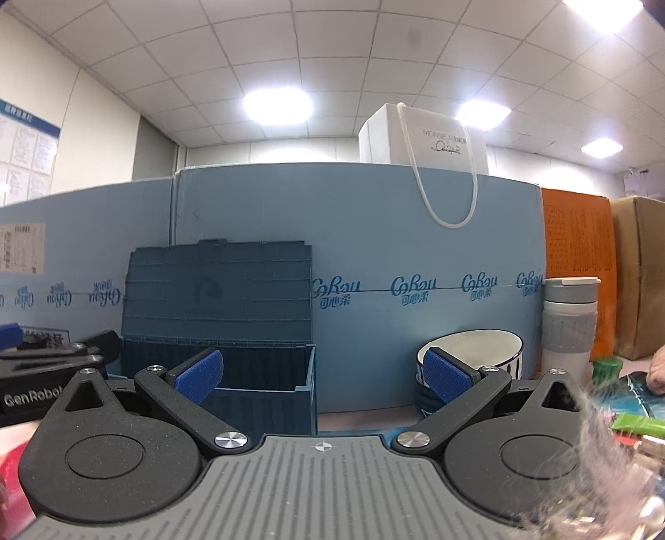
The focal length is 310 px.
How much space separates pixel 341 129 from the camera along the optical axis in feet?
11.91

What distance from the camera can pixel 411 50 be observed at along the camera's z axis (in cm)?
192.9

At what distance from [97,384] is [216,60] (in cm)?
279.4

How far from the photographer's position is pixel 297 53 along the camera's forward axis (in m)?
2.04

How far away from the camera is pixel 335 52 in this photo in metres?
2.03

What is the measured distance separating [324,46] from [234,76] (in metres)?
0.88

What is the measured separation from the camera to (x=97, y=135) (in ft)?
6.70

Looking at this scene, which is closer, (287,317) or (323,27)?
(287,317)

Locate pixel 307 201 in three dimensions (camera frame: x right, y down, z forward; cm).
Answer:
(-1.5, -7.7, 31.0)

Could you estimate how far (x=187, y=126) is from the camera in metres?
3.19

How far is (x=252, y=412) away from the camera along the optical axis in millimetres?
165

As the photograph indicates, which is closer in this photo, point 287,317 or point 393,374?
point 287,317

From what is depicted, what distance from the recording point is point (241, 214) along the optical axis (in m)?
0.30

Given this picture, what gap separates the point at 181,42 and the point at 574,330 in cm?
269.3

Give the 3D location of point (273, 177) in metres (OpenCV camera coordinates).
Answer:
(-0.050, -0.103, 0.307)

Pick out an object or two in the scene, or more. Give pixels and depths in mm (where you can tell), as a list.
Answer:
- green bottle cap (607, 368)
- grey-and-white flask (570, 328): 276 mm
- white paper bag (424, 137): 340 mm
- striped white bowl (478, 353)

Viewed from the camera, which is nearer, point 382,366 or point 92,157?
point 382,366

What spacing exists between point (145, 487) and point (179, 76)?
3066mm
